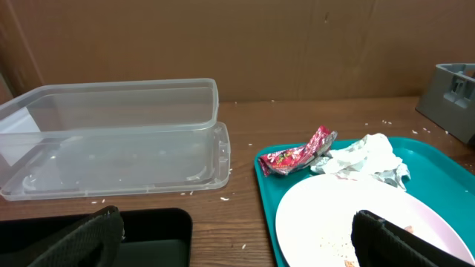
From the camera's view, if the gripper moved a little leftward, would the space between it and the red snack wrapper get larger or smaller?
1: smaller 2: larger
2
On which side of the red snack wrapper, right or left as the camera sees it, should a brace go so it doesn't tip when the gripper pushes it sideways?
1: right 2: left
1
